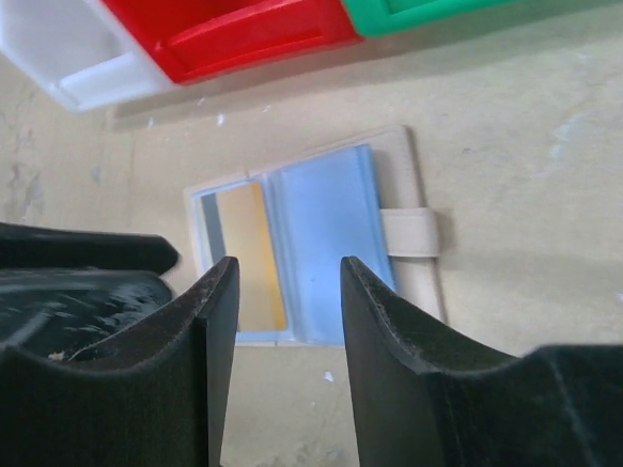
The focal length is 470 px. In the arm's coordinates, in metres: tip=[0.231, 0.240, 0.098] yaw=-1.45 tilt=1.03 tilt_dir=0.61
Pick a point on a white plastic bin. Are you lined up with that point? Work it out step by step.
White plastic bin: at (60, 34)
Where the gripper would land if lowered vertically: (393, 247)
Error right in the image: about -0.234 m
Error up in the image: about 0.136 m
Image right, in the arm's axes = (cos(yaw), sin(yaw)) = (cos(-1.45), sin(-1.45)) = (0.121, -0.993)
Image up, in the arm's axes = (-sin(yaw), cos(yaw)) = (0.993, 0.121)
Move = error right * image right + error up * image up = -0.234 * (0.121, -0.993) + 0.136 * (0.993, 0.121) = (0.107, 0.249) m
Goal = tip + move = (0.231, 0.240) + (0.107, 0.249) = (0.338, 0.489) m
Distance to move = sqrt(0.107^2 + 0.249^2) = 0.271 m
Lined up (within 0.02 m)? 0.271 >= 0.02, so no
